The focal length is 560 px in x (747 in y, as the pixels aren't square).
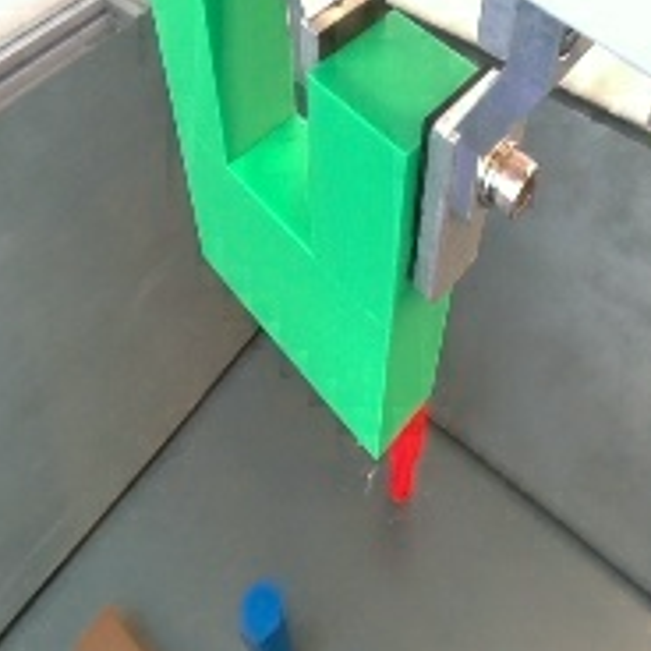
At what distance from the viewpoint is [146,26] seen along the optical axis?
421 mm

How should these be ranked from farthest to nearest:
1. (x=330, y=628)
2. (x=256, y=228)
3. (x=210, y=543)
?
(x=210, y=543) > (x=330, y=628) > (x=256, y=228)

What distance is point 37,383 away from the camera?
0.38 metres

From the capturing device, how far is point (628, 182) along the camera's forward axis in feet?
0.88

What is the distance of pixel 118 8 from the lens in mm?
763

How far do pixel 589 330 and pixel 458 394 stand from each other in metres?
0.12

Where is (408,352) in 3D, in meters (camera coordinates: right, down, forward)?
(0.026, 0.006, 0.170)

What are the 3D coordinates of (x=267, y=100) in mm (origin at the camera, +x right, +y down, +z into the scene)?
(-19, -57, 188)

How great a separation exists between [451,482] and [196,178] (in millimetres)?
274

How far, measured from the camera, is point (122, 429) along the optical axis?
1.358 ft

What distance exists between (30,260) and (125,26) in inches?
5.72

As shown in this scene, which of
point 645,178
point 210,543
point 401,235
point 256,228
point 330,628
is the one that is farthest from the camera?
point 210,543

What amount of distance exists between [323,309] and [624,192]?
0.18 metres

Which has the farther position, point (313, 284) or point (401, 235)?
point (313, 284)

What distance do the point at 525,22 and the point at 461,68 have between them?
0.04 m

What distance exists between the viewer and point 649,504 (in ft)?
1.10

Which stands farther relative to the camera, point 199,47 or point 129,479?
point 129,479

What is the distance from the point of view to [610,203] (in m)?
0.28

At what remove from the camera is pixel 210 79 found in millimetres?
172

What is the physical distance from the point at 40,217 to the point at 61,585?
0.19 meters

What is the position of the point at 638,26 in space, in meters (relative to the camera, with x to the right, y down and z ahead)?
(0.038, -0.027, 0.065)

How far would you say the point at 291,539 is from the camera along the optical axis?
395mm
